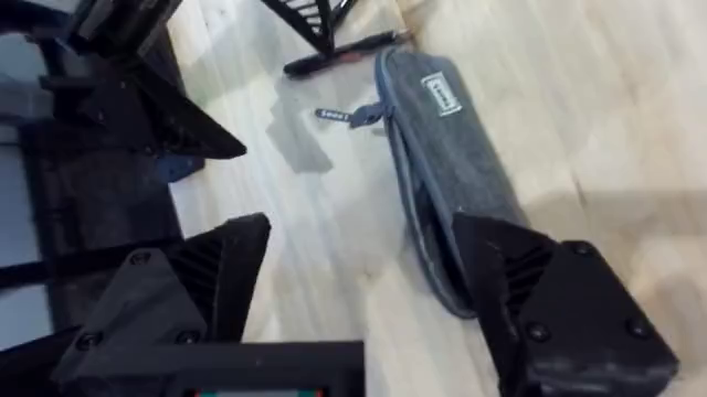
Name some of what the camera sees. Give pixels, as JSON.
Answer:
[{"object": "dark pen", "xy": [336, 58]}]

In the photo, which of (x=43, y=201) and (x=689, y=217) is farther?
(x=43, y=201)

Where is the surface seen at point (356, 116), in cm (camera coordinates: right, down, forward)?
(-0.2, -6.0, 31.5)

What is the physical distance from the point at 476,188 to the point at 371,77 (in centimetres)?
16.9

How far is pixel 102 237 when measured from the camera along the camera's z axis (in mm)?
1900

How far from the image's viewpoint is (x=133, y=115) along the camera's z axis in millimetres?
270

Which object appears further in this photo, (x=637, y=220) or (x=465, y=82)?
(x=465, y=82)

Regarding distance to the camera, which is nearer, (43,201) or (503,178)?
(503,178)

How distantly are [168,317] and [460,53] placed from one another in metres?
0.336

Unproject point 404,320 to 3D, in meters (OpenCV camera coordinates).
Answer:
(0.046, 0.127, 0.401)

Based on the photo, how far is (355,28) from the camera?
1.353ft

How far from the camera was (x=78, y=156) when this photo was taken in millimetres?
1956

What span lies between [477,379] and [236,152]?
295 millimetres

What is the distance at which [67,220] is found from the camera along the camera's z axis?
200.6 centimetres

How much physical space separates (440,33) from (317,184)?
0.194 m

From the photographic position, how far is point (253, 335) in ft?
1.583

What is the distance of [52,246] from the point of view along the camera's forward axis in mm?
2040

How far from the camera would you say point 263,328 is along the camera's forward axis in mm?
475
